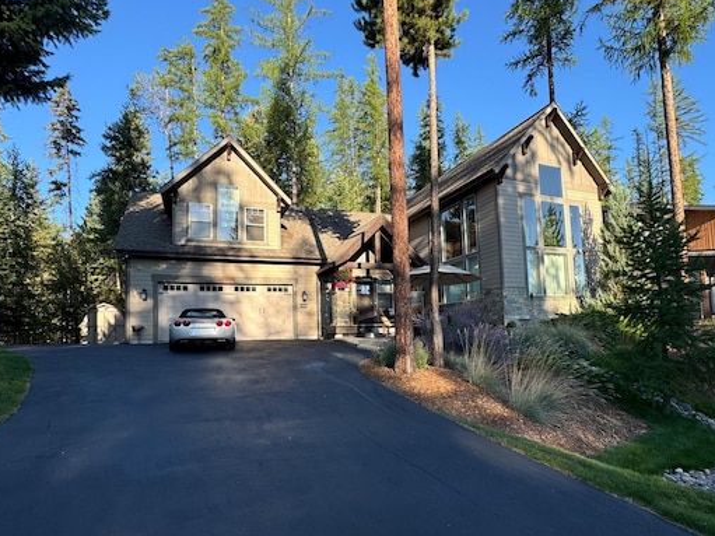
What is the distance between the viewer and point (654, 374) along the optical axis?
34.5 feet

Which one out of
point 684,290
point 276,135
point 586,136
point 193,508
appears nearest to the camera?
point 193,508

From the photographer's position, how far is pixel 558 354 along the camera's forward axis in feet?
36.0

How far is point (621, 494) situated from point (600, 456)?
276cm

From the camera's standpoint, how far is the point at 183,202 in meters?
19.6

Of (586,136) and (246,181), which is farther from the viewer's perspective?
(586,136)

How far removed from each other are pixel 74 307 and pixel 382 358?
24211mm

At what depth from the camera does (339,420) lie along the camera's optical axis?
23.9 ft

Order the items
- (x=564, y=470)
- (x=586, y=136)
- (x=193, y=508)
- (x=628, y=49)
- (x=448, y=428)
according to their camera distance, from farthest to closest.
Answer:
(x=586, y=136)
(x=628, y=49)
(x=448, y=428)
(x=564, y=470)
(x=193, y=508)

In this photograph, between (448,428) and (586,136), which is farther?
(586,136)

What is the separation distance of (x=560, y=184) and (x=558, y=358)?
38.2ft

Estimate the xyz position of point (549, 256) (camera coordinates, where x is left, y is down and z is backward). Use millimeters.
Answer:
(-7232, -442, -19571)

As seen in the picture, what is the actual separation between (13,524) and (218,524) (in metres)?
1.60

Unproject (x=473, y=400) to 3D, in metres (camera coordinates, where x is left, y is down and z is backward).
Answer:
(-2.00, 2.28, -9.02)

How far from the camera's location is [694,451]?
9238mm

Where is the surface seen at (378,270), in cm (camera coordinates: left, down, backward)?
(-84, 9, -2085)

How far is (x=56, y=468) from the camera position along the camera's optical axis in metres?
5.29

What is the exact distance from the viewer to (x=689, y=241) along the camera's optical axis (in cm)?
1074

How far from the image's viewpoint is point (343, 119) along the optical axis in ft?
125

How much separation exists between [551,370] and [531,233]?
10.0 metres

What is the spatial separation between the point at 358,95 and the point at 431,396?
32.5 m

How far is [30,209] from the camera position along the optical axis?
33723mm

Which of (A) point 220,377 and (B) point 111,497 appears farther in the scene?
(A) point 220,377
